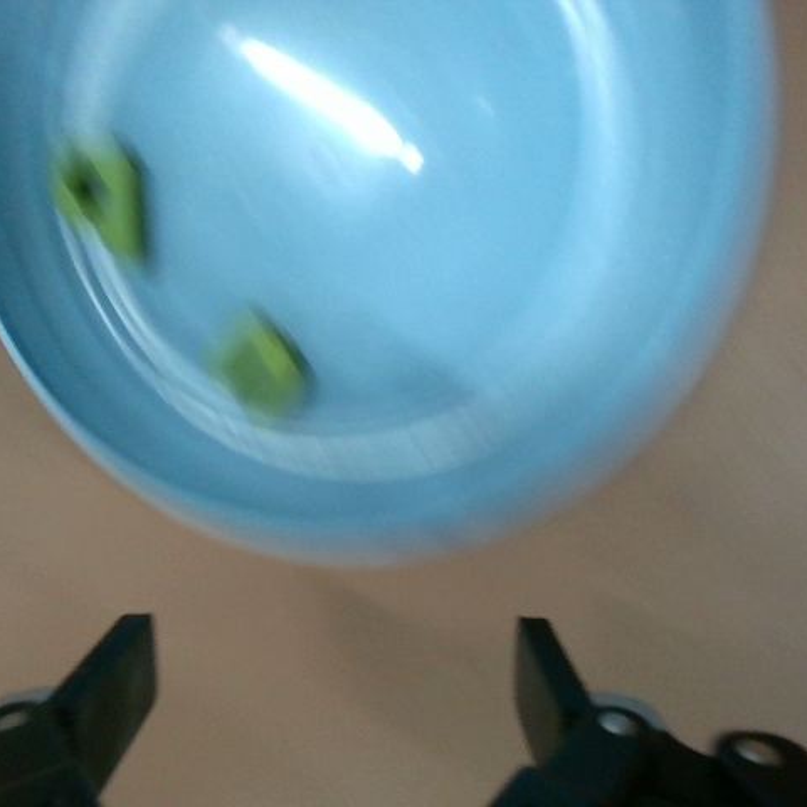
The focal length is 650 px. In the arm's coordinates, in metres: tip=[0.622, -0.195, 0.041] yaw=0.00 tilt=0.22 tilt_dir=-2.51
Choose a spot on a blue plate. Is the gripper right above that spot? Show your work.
Blue plate: pixel (491, 209)
Where the gripper would land: (365, 581)
Error right in the picture ≈ 0.037 m
Error up in the picture ≈ 0.110 m
Picture right, in the arm's axes = (cos(yaw), sin(yaw)) = (cos(0.00), sin(0.00)) = (1.000, 0.000)
Picture up, in the arm's axes = (-sin(yaw), cos(yaw)) = (0.000, 1.000)
Move = error right × picture right + error up × picture up = 0.037 × (1.000, 0.000) + 0.110 × (0.000, 1.000) = (0.037, 0.110) m
Goal = tip + move = (0.622, -0.195) + (0.037, 0.110) = (0.659, -0.085) m
Length of the move = √(0.037² + 0.110²) = 0.116 m
Lined up (within 0.02 m)? 0.116 ≥ 0.02, so no
